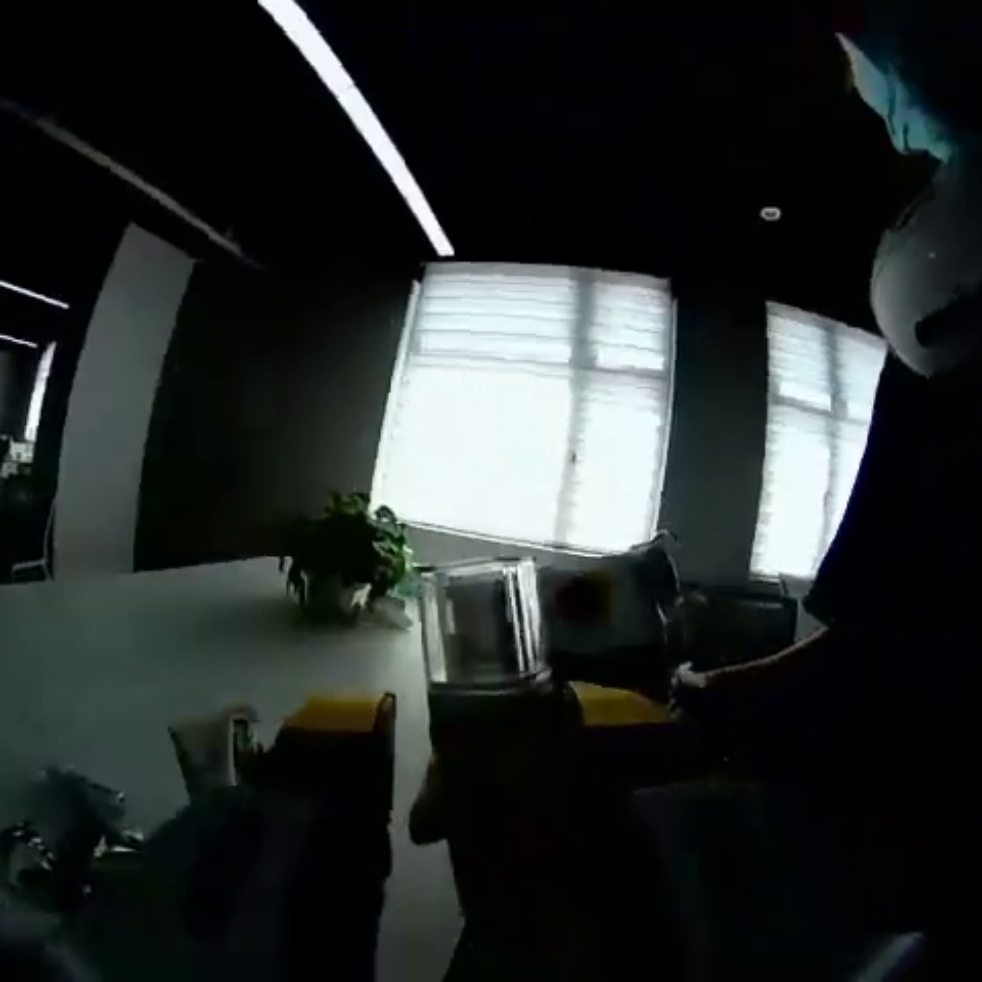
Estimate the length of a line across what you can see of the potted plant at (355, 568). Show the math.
Physical size ≈ 28.5 cm
Edge pixels: (315, 518), (379, 598)
Size in pixels = sqrt((379 - 315)^2 + (598 - 518)^2) = 102 px
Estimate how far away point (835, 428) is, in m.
2.109
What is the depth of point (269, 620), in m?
0.957
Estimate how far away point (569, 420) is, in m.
2.526
